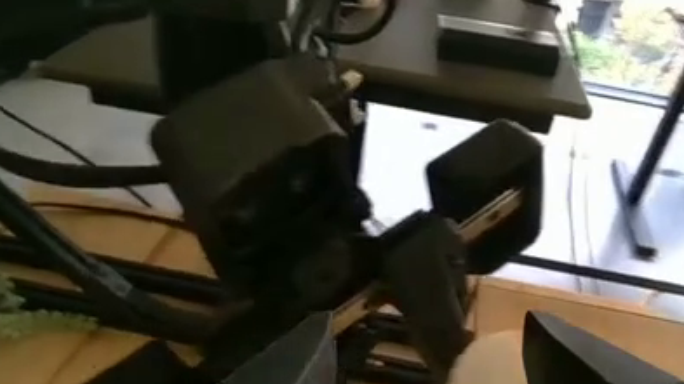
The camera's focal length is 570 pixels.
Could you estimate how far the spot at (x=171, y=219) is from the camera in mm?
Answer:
approximately 676 millimeters
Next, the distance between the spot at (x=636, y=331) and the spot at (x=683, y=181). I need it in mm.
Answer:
approximately 2689 millimeters
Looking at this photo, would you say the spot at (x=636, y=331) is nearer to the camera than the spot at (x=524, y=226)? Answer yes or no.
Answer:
no
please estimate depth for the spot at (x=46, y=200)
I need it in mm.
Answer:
approximately 685 millimeters
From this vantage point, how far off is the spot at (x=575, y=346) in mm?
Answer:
approximately 82 millimeters
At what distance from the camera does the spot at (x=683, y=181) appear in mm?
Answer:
approximately 2637 millimeters
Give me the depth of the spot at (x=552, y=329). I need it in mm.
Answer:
approximately 90 millimeters
